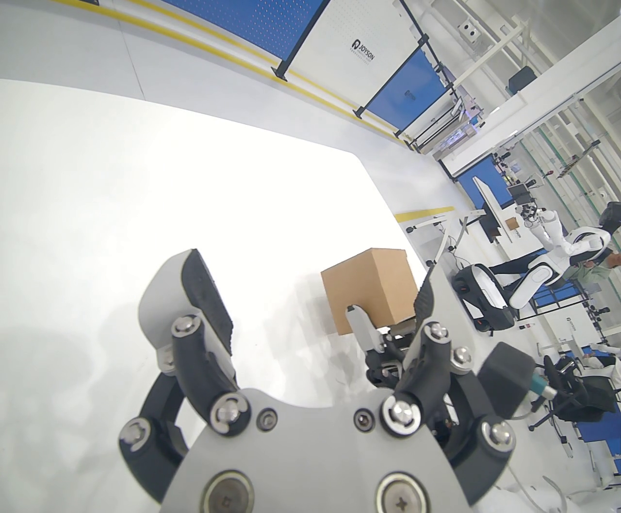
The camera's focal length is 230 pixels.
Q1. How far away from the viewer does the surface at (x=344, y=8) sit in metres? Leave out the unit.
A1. 1.77

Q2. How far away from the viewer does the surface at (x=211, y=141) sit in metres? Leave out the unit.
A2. 0.34

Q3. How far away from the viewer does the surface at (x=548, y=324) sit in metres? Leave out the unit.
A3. 3.88

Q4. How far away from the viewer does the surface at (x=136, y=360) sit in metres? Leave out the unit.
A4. 0.18

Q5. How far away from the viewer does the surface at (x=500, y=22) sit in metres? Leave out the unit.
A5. 3.50

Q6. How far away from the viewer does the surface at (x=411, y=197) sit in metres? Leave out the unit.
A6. 3.02

